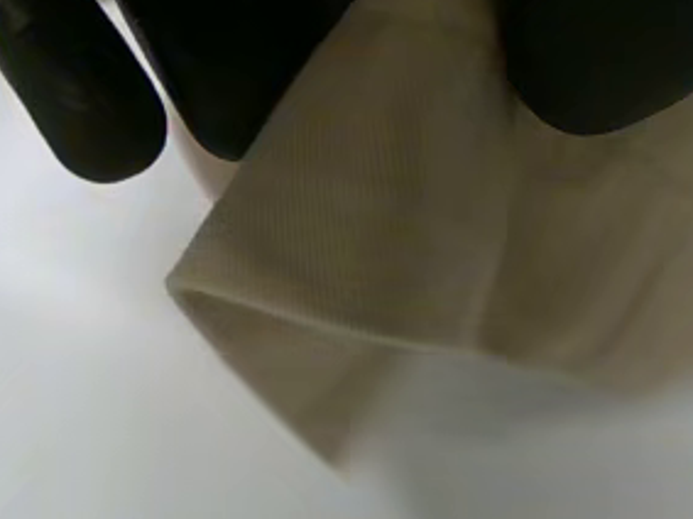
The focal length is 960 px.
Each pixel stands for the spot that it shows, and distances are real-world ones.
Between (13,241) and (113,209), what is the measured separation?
42 millimetres

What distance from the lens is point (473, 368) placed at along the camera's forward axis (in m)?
0.227

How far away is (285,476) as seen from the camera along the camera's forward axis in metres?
0.245

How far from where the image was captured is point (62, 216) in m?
0.307

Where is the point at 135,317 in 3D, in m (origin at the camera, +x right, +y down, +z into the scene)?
(-0.061, 0.016, 0.281)

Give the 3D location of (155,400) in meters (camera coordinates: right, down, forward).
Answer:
(-0.053, 0.038, 0.270)

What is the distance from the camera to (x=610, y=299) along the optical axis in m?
0.212

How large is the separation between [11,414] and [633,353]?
0.185 meters

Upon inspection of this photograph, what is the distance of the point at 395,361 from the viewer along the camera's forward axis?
236mm

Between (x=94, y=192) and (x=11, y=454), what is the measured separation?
8.2cm

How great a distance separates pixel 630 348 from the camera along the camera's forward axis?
210 mm

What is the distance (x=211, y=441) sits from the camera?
0.258 meters

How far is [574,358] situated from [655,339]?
0.70 inches

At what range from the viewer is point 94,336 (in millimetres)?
287

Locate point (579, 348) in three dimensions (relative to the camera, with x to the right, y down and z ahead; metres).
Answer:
(0.051, 0.019, 0.214)

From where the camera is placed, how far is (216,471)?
0.255 metres
